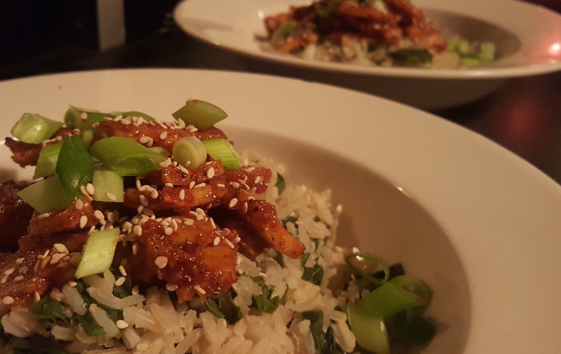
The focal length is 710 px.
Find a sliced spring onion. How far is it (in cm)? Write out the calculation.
Pixel: (125, 155)
Edge pixels: (91, 148), (159, 165)
Span in the image = √((159 - 91)² + (165 - 148)²) = 70 px
Real span ≈ 2.5 cm
Depth = focal length × real span / span in the image = 710 × 2.5 / 70 = 25.4 cm
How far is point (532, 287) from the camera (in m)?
0.245
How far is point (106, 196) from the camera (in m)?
0.247
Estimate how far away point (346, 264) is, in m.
0.310
